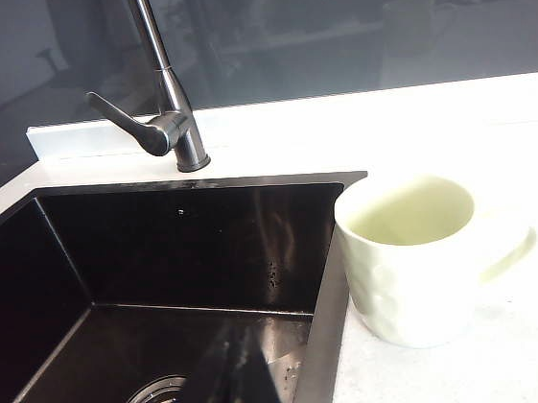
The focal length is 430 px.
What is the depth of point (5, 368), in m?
0.558
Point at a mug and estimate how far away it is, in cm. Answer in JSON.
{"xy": [400, 216], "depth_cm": 31.5}
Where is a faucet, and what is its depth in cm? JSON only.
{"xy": [172, 130], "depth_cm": 54.6}
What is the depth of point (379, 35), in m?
0.554
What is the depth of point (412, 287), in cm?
25.9
